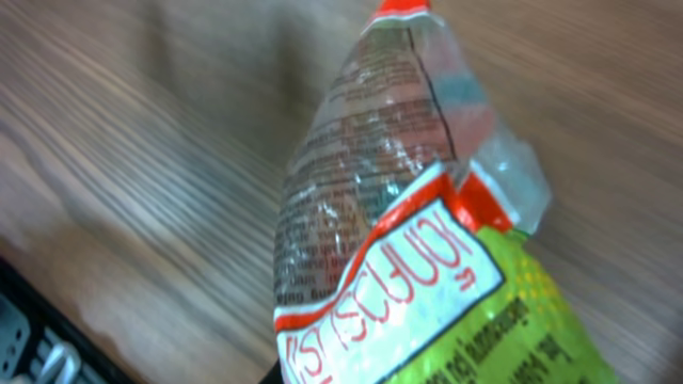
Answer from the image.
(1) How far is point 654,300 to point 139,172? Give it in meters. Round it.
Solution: About 0.36 meters.
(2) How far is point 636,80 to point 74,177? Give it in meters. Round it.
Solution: About 0.42 meters.
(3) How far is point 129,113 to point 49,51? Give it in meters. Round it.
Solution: About 0.11 meters.
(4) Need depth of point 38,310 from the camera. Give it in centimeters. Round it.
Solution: It's roughly 31 centimeters from the lens.
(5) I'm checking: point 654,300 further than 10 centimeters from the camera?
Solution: yes
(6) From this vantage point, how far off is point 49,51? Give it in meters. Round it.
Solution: About 0.31 meters from the camera.
